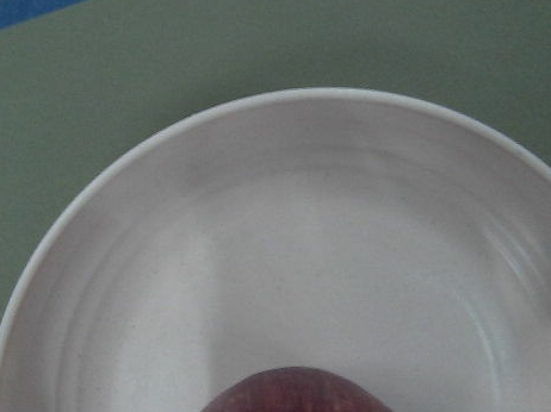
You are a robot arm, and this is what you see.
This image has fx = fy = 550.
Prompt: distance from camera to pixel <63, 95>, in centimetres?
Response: About 18.6 centimetres from the camera.

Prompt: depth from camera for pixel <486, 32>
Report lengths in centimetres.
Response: I'd estimate 19.0 centimetres.

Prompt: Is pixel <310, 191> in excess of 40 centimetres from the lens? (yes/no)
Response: No

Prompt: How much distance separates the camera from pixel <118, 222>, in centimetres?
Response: Approximately 16.7 centimetres.

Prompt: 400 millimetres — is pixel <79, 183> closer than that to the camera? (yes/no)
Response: Yes

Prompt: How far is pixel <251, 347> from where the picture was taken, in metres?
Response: That's 0.179 metres.

